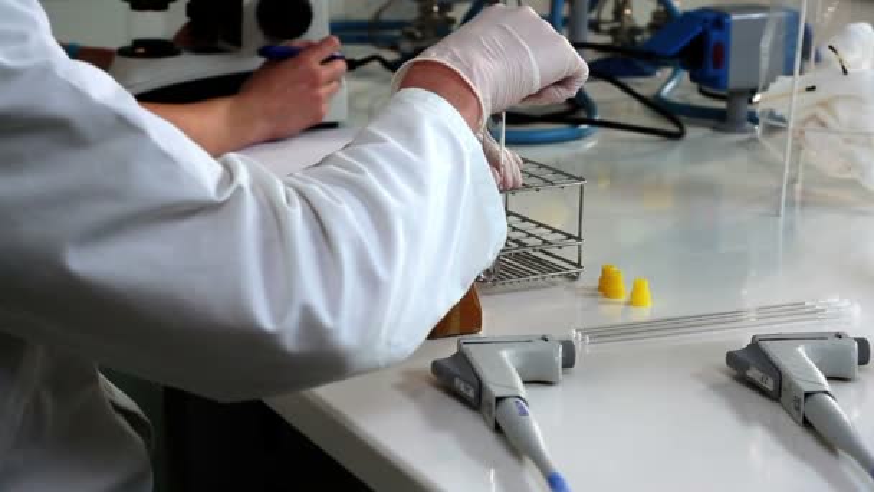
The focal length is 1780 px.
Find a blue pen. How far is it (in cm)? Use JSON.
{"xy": [289, 52], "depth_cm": 220.9}
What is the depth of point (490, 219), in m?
1.424
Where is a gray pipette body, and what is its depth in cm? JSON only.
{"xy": [808, 380], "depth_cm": 143.5}
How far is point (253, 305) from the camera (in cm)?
126.8
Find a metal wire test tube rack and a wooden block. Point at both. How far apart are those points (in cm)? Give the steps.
Metal wire test tube rack: at (538, 235), depth: about 177.3 cm
Wooden block: at (462, 318), depth: about 158.2 cm
Difference across the image: about 10.9 cm
Depth difference = 177.3 - 158.2 = 19.1 cm
Distance = sqrt(difference across the image^2 + depth difference^2) = sqrt(10.9^2 + 19.1^2) = 22.0 cm
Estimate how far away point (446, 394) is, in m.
1.472
